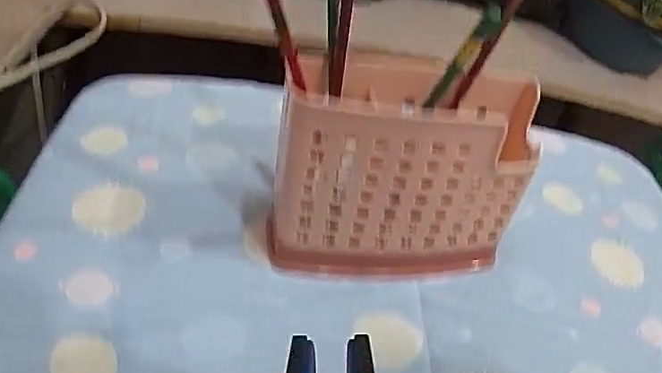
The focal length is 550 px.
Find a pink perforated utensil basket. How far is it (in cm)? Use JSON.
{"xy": [385, 186], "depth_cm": 35.8}
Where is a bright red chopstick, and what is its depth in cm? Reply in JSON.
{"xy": [276, 12], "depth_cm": 27.4}
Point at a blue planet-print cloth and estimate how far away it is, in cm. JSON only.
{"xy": [122, 307], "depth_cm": 35.2}
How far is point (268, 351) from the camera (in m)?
0.35
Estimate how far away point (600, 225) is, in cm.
51.3
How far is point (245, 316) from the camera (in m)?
0.37
